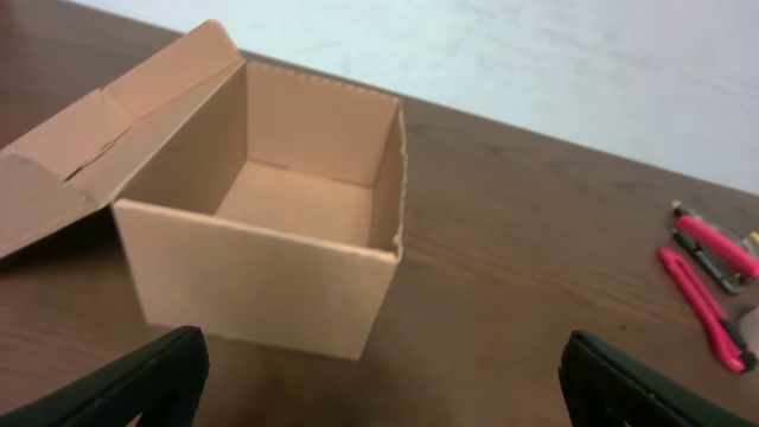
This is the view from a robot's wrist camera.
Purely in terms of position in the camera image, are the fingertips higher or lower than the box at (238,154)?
Lower.
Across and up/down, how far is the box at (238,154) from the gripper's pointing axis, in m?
Left 0.130 m, down 0.033 m.
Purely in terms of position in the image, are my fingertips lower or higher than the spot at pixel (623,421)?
Higher.
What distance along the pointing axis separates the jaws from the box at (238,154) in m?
Approx. 0.266 m.
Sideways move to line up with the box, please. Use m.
Left 0.130 m.
